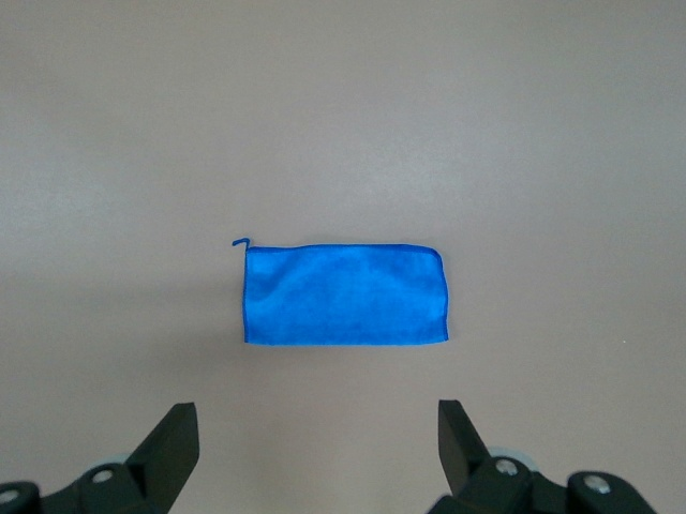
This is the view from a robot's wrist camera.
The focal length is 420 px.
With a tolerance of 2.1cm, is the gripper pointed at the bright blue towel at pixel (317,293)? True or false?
false

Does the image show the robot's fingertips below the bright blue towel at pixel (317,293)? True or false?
true

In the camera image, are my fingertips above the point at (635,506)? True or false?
true

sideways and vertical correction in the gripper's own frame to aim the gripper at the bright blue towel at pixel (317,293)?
left by 2.6cm / down by 4.4cm

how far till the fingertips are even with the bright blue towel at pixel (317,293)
~44.5cm

